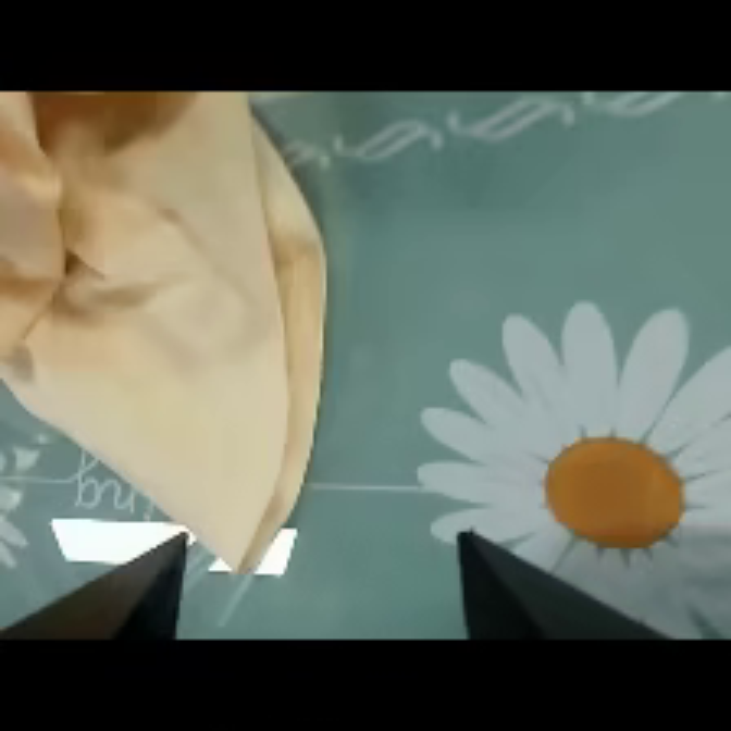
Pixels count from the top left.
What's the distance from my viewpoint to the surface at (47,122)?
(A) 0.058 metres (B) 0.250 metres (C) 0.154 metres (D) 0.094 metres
B
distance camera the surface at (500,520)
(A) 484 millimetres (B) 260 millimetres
B
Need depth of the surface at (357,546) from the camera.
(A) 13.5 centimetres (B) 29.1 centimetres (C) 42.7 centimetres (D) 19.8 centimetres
B
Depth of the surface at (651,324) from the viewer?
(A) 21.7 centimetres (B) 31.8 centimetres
A
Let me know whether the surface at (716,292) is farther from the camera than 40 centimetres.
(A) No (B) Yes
A
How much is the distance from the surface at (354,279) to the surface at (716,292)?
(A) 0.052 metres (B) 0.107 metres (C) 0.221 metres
B
